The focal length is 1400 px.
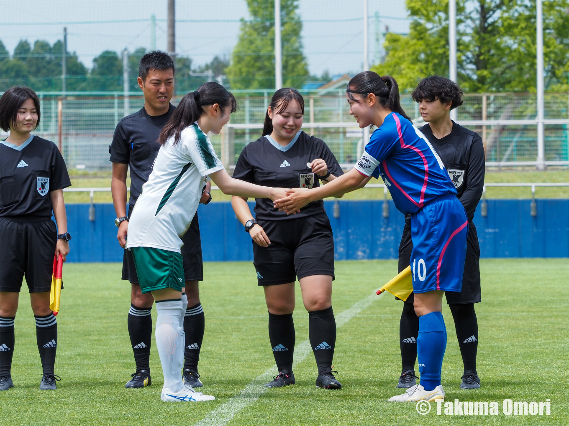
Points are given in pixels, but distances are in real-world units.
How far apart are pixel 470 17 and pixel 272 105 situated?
44818mm

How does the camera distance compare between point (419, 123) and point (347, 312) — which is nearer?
point (347, 312)

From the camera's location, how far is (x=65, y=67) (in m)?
66.9

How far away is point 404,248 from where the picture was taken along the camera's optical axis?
9227 millimetres

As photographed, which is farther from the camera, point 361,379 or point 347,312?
point 347,312

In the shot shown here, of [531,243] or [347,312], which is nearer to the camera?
[347,312]

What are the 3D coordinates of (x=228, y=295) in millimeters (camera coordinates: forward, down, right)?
(20562, 1212, -826)

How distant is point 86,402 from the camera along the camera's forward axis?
834 cm

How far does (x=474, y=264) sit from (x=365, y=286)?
43.4 feet

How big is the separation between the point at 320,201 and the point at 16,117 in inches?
82.6

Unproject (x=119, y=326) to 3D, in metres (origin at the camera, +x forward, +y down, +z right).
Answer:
(15.23, 1.24, -1.79)

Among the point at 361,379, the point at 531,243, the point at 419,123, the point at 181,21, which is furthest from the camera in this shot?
the point at 181,21

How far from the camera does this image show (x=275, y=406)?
26.1 ft

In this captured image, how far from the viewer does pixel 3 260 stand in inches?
363

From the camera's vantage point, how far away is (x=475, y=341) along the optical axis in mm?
9102

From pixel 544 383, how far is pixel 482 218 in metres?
23.7

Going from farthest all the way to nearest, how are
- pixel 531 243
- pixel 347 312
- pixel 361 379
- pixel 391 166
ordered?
pixel 531 243, pixel 347 312, pixel 361 379, pixel 391 166

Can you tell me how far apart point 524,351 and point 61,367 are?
3734 millimetres

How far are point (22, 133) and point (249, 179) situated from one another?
1563 mm

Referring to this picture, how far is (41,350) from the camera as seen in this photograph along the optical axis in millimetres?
9453

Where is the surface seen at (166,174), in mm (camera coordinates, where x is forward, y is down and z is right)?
(8141, -222, -684)

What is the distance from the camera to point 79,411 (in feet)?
25.8

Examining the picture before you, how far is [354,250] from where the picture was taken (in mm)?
32906
